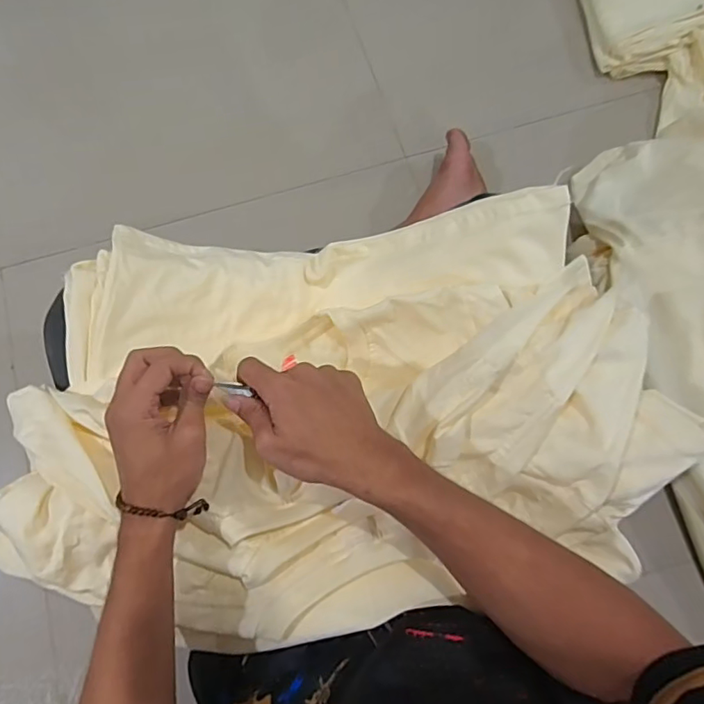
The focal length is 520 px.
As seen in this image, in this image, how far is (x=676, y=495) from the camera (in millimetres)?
663

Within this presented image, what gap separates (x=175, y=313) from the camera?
20.16 inches

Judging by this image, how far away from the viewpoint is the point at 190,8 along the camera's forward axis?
0.817 m

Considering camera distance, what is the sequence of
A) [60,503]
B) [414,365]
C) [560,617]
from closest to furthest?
[560,617]
[60,503]
[414,365]

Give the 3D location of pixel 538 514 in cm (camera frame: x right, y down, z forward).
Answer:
(16.0, 14.0, 48.4)

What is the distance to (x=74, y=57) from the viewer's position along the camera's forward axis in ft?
2.499

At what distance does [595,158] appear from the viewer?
0.739 metres

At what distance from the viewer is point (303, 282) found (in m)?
0.580

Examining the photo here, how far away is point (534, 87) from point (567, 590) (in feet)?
2.118

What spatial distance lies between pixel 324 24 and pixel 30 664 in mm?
958

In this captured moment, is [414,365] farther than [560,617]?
Yes

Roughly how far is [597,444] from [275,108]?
64.1 centimetres

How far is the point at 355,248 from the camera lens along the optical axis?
0.580m

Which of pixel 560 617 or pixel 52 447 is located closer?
pixel 560 617

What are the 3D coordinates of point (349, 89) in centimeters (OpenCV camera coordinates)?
(-0.5, -39.8, 77.2)

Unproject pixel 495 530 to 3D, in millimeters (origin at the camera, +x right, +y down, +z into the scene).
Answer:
(99, 125, 388)

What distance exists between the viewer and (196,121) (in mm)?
777

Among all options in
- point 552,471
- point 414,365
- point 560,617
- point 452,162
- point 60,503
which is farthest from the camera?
point 452,162

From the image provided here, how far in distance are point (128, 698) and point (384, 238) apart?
1.505 feet

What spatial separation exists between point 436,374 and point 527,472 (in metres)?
0.113

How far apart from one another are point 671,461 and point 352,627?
296 millimetres

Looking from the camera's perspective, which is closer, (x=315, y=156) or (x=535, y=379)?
(x=535, y=379)

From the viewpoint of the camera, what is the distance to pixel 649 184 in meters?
0.691
